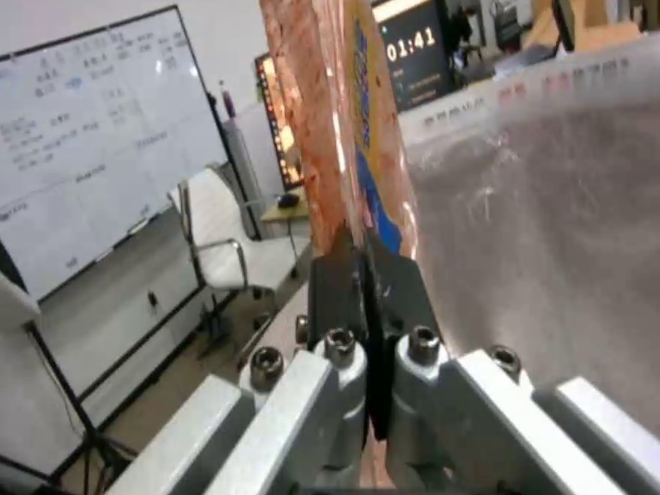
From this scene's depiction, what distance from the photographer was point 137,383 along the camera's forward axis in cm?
266.6

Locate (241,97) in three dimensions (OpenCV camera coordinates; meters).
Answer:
(-0.827, -1.056, 3.421)

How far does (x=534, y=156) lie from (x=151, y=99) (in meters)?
2.901

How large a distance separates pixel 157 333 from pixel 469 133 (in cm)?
292.2

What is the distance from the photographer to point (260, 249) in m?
2.486

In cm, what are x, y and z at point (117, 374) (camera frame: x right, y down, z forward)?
(-151.8, 68.3, 256.5)

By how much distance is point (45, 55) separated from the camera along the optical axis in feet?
7.120

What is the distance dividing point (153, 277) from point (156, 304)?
6.38 inches

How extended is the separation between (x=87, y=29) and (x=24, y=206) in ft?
3.324

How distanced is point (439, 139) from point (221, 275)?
1.988 meters

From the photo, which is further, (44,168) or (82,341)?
(82,341)

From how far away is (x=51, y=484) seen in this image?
1.963 m

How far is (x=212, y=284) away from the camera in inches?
86.34

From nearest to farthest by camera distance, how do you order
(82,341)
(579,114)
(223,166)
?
(579,114)
(82,341)
(223,166)

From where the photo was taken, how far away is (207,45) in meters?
3.148

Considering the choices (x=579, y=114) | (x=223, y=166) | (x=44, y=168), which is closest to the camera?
(x=579, y=114)

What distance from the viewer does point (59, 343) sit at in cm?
232.8

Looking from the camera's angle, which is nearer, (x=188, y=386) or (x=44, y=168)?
(x=44, y=168)

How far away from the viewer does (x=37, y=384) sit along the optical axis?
2227 millimetres

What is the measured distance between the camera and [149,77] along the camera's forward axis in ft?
8.754

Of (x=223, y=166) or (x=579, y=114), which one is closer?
(x=579, y=114)

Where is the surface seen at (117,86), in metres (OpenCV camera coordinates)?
(-1.468, -0.836, 2.488)

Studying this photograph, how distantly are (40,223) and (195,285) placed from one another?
1.189 metres
